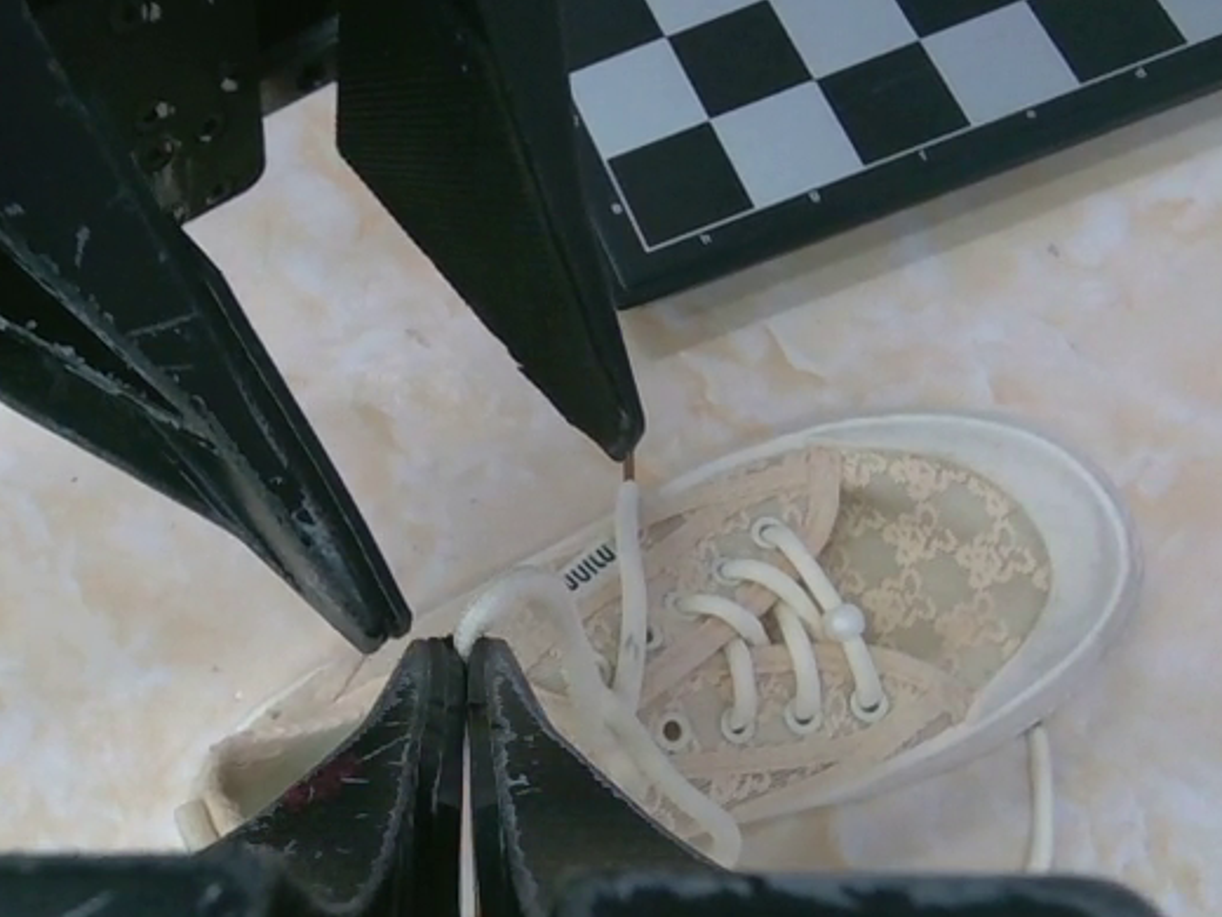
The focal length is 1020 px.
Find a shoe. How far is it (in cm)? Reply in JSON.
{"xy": [868, 588], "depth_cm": 25.9}
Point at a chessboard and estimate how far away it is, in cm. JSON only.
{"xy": [804, 83], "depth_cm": 32.0}
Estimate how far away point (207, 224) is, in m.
0.36
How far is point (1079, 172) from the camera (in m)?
0.32
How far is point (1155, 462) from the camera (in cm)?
29.4
